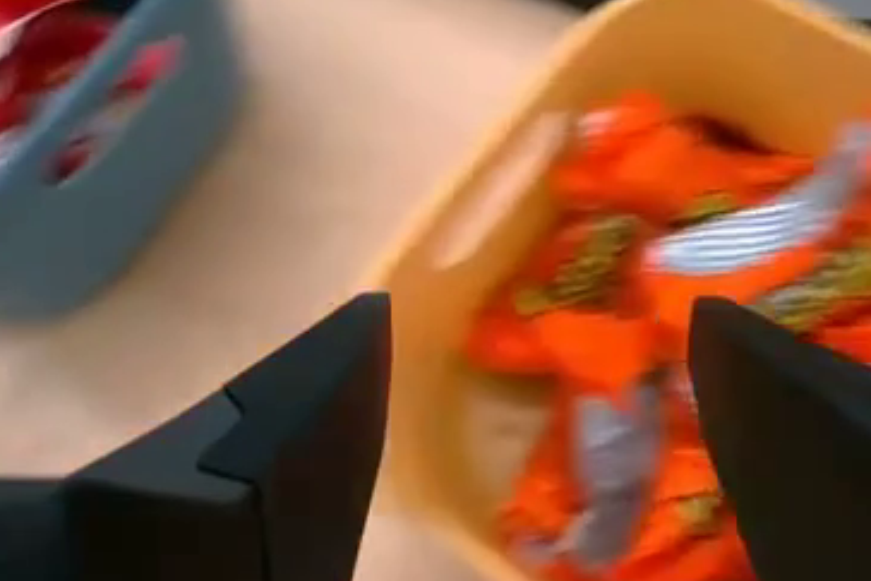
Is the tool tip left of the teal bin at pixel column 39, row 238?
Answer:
No.
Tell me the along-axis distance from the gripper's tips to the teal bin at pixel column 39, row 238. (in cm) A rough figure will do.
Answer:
Around 8 cm to go.
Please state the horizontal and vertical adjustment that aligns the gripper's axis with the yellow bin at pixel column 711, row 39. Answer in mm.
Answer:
It's 49 mm to the right and 22 mm up.
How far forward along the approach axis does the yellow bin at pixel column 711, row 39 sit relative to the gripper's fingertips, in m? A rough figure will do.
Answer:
The yellow bin at pixel column 711, row 39: 0.10 m.
